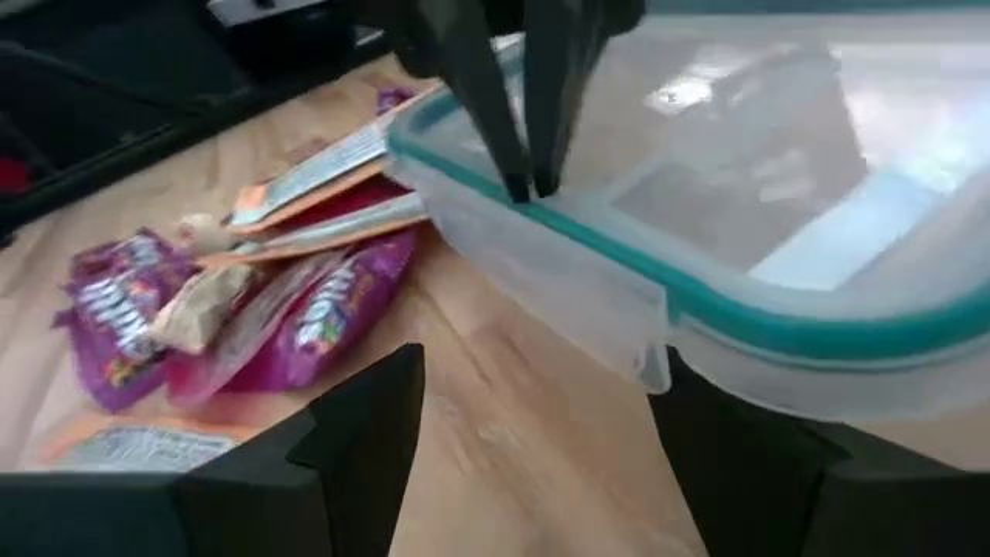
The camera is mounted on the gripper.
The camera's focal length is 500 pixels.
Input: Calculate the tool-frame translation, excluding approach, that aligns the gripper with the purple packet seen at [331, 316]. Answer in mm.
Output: 70 millimeters to the left, 24 millimeters down.
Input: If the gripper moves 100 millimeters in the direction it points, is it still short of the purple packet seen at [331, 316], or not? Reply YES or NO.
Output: NO.
